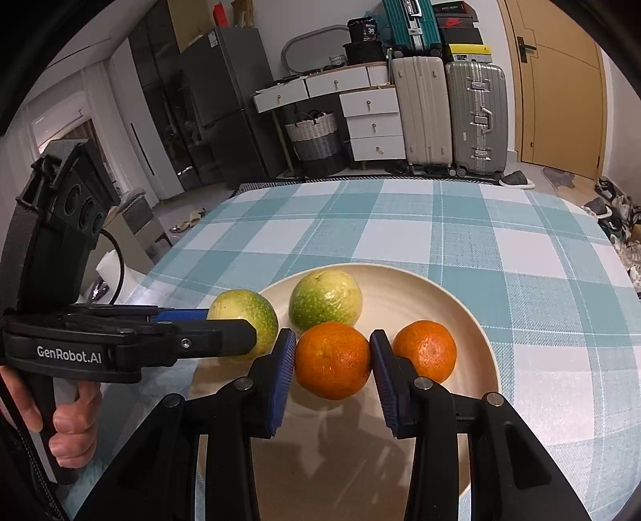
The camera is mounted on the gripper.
From where the picture was taken, the spot at pixel (294, 94) is about 1.380 metres away.
The image puts the spot at pixel (448, 461) at a depth of 0.042 metres.
Looking through the camera, the orange mandarin at (333, 361) is about 0.106 metres away.
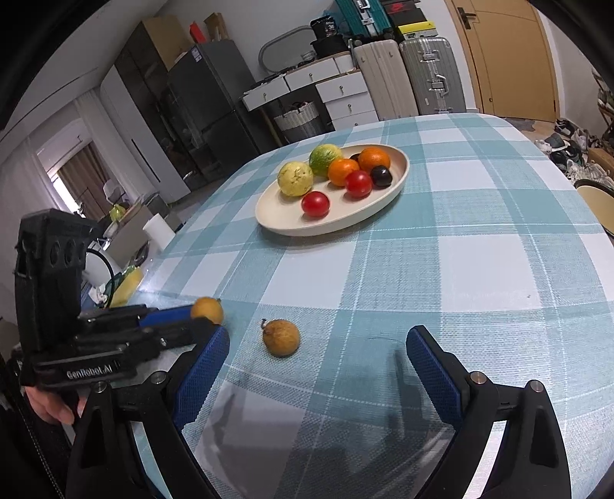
From where the picture was taken, the spot at pixel (242, 462) is about 0.112 metres away.
The image puts the fridge at (207, 99) at a depth of 1.642 metres.
Looking through the camera, the spot at pixel (387, 450) is about 0.096 metres away.
